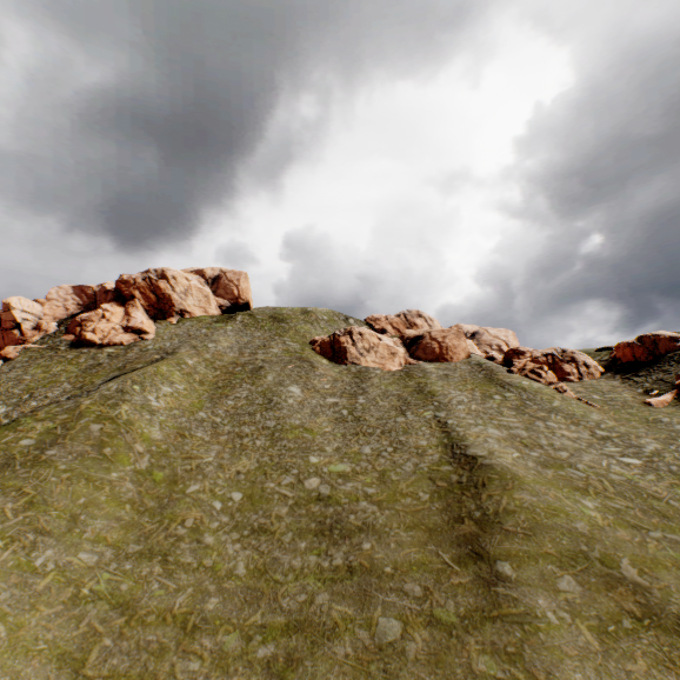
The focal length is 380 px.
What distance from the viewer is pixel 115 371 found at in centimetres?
5253

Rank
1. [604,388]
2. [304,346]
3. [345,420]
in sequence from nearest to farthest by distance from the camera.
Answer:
1. [345,420]
2. [604,388]
3. [304,346]

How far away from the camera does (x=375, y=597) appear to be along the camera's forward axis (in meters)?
18.2

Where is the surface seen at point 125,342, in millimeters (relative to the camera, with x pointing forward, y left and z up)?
(62905, 35894, -704)

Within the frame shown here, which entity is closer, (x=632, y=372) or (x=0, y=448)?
(x=0, y=448)

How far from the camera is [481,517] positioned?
73.8 feet

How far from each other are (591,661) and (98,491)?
28787mm

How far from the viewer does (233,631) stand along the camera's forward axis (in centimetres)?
1731

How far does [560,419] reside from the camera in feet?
119

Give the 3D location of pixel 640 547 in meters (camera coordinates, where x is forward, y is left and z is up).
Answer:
(19.40, -15.75, -10.95)

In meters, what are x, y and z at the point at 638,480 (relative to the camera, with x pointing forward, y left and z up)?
(26.27, -21.03, -10.00)

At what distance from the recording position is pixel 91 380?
5056 cm

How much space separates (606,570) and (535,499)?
202 inches

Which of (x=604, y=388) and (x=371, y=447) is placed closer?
(x=371, y=447)

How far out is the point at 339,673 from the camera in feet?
48.7

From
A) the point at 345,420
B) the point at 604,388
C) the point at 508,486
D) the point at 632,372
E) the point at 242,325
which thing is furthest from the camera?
the point at 242,325

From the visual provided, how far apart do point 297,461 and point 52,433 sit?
19828mm

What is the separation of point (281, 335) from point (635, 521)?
184ft

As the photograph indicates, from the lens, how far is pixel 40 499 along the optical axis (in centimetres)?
2331

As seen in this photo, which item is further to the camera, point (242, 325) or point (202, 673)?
point (242, 325)

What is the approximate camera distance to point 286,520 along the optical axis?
2485cm

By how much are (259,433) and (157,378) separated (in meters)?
15.2

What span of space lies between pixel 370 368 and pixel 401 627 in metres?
39.4
